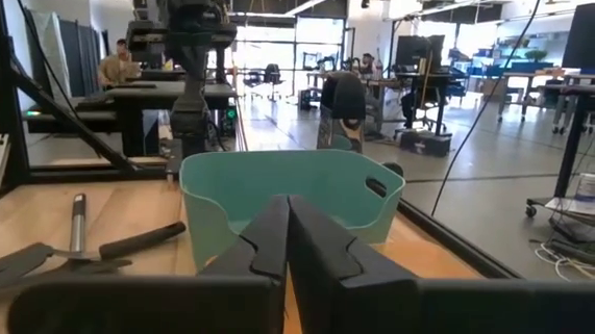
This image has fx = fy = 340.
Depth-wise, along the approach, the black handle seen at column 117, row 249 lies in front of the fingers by 27.8 cm.
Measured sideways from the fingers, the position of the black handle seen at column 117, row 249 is 19.9 cm left.
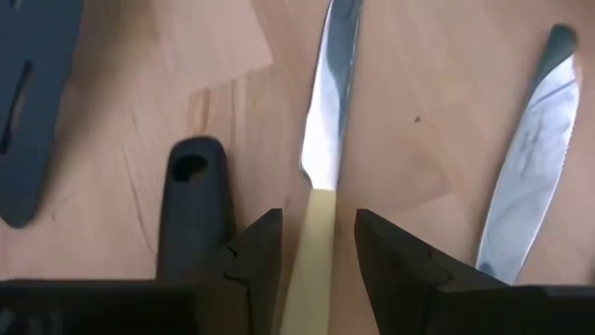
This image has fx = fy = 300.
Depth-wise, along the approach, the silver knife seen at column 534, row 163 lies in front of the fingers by 1.2 cm.
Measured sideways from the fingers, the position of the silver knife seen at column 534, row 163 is 8.0 cm right.
